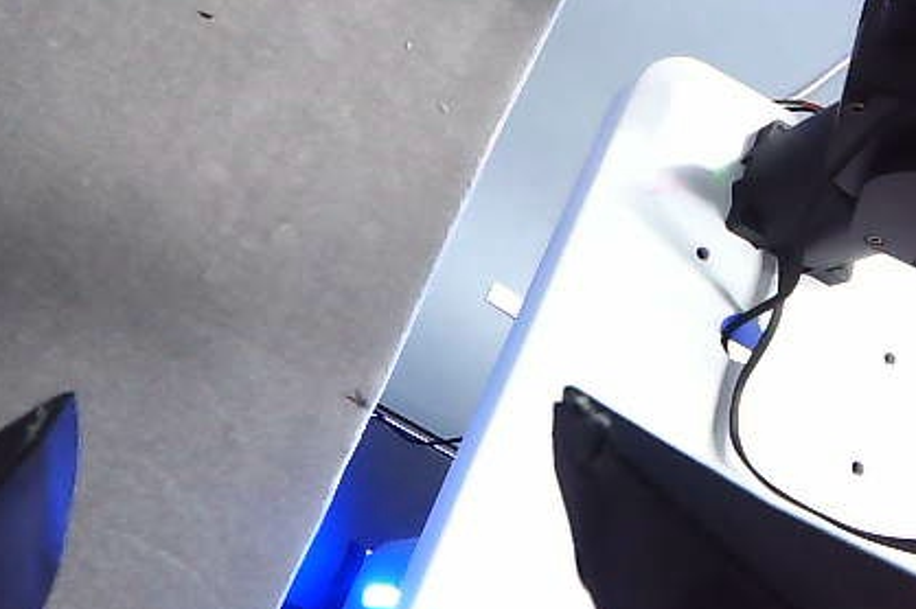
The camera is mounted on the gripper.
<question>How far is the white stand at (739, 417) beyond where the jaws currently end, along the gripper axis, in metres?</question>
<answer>0.23 metres</answer>
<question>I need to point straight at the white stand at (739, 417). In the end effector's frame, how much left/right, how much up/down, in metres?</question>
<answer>right: 0.17 metres, then down: 0.14 metres</answer>
